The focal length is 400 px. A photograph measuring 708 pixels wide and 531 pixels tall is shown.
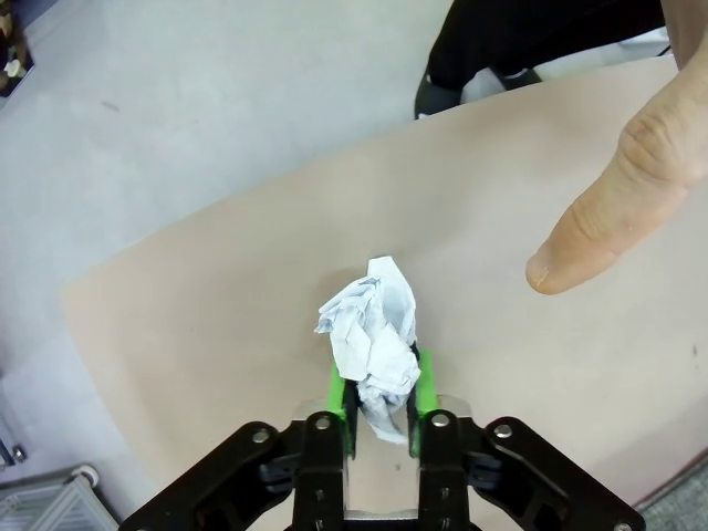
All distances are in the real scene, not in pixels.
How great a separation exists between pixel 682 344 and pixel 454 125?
0.593 feet

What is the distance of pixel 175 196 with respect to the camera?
1.02 meters

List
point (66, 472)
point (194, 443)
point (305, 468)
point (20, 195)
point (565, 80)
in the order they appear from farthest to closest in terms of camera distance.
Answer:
point (66, 472)
point (20, 195)
point (194, 443)
point (565, 80)
point (305, 468)

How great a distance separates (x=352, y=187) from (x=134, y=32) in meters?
1.27

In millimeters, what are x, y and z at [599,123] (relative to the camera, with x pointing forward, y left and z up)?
(156, -113, 70)

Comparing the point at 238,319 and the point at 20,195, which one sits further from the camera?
the point at 20,195

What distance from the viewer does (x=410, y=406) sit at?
124mm

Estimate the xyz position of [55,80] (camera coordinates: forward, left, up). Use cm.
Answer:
(95.7, 101.2, 64.2)

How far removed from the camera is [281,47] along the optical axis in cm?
99.2

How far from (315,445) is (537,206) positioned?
0.433ft

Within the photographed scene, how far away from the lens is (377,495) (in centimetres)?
18.1

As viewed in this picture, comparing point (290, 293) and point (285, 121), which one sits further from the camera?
point (285, 121)

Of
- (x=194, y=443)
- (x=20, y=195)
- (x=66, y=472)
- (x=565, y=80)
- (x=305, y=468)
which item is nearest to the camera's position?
(x=305, y=468)

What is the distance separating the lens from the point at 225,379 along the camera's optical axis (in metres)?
0.17

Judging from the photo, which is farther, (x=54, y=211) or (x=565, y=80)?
(x=54, y=211)

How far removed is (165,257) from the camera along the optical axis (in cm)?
16.1

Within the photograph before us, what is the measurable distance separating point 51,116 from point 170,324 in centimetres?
133.9

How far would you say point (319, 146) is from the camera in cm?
102.5

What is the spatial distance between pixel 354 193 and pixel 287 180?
0.091 ft

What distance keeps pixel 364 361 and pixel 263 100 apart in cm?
104.1

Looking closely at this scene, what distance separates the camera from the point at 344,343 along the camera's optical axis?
0.13 metres

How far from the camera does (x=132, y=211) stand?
40.17 inches

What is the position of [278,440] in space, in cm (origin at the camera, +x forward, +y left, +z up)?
(9.9, 2.1, -4.5)
